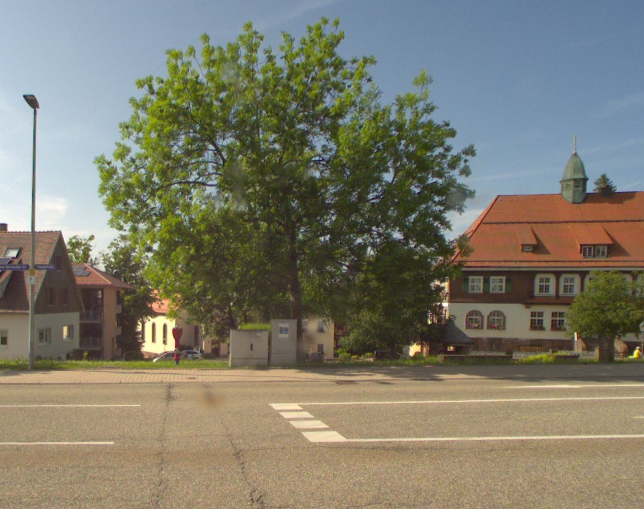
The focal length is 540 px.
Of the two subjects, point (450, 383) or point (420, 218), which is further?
point (420, 218)

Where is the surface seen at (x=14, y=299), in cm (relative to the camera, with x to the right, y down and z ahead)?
(-2210, 297, 3513)

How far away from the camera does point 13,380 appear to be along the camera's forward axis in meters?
12.0

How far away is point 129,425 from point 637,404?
8975 mm

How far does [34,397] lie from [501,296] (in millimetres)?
56762

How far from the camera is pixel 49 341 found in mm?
38384

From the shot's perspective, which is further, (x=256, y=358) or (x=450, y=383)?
(x=256, y=358)

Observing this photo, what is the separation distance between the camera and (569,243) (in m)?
63.5

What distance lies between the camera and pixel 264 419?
321 inches

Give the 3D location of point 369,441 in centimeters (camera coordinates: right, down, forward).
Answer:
(56, 232, 688)

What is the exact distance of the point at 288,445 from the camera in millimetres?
6510

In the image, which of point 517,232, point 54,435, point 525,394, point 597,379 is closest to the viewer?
point 54,435

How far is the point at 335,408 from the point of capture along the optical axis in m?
9.47

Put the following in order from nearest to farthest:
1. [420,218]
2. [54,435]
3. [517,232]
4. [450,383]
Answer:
1. [54,435]
2. [450,383]
3. [420,218]
4. [517,232]

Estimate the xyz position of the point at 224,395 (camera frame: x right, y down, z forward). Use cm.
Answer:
(-202, 282, 1064)

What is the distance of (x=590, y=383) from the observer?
1441 centimetres

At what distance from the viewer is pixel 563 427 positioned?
27.9 feet

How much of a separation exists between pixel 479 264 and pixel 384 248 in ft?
151

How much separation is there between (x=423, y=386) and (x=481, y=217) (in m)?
59.9

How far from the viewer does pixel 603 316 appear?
5208cm

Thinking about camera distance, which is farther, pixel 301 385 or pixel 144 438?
pixel 301 385

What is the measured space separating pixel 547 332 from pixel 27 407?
59.4 metres

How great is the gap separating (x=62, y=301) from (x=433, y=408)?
3857cm
